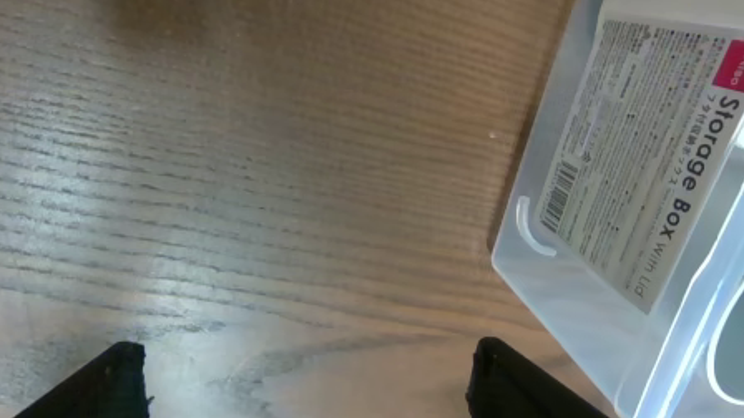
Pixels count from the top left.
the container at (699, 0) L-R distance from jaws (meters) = 0.109 to the right
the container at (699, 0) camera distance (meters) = 0.146
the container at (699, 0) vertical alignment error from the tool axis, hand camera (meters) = 0.052 up
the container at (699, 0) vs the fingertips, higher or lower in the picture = higher
